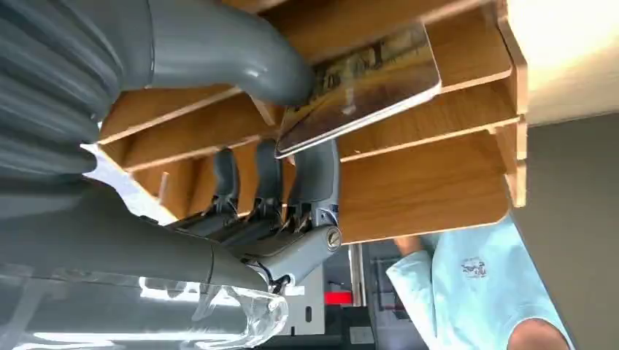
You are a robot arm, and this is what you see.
If you measured straight from the surface at (359, 212) to the surface at (358, 294) with a ruler, what would you get (centimeters)? Round it. Don't use digits.
one hundred twenty-four centimetres
What's farther from the viewpoint: the surface at (456, 154) or the surface at (358, 294)?
the surface at (358, 294)
From the surface at (586, 146), how far is the surface at (247, 182) (centimeters)? Round it. Don't use digits.
thirty-two centimetres
Is the surface at (586, 146) less than 13 centimetres from the camera? (Y/N)
N
What distance separates the surface at (359, 212) from the camera (centimeters)? Round it. Don't use digits.
twenty-three centimetres
